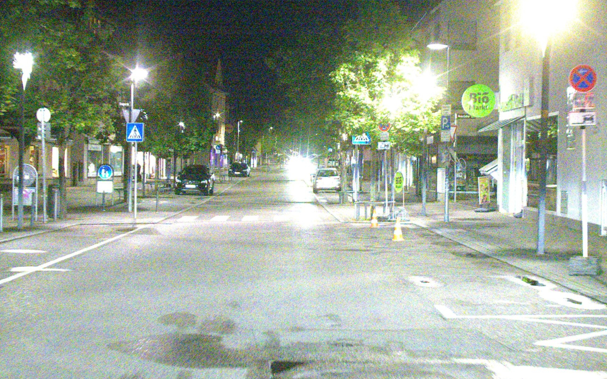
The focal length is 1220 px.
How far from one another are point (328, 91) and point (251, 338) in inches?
1624

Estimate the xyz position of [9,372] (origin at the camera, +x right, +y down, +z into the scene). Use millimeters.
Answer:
(-2289, 1413, 9471)

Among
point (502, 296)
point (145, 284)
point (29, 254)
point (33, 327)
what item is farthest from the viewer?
point (29, 254)

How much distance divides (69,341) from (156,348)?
2.91ft

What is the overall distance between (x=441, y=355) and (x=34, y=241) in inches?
671

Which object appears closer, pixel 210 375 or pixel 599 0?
pixel 210 375

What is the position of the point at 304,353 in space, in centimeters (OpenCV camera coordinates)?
(1, 141, 1051)

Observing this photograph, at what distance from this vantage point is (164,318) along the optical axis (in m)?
13.1

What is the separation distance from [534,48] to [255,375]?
2865 cm

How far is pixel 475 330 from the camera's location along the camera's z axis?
39.8 ft

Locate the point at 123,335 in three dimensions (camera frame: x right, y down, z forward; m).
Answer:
(-1.72, 1.39, 11.65)

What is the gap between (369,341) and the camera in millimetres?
11218

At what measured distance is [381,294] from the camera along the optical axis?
51.1 ft

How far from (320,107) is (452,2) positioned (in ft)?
28.7

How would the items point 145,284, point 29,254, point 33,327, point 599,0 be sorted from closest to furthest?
point 33,327 < point 145,284 < point 29,254 < point 599,0

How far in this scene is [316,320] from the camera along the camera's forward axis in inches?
503

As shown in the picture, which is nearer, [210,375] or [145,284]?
[210,375]

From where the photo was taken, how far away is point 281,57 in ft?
179

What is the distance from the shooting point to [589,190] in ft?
96.8

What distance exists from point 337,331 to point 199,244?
13.9 metres

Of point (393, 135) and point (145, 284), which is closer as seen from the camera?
point (145, 284)

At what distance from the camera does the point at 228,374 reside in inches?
370

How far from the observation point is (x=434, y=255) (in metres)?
22.3
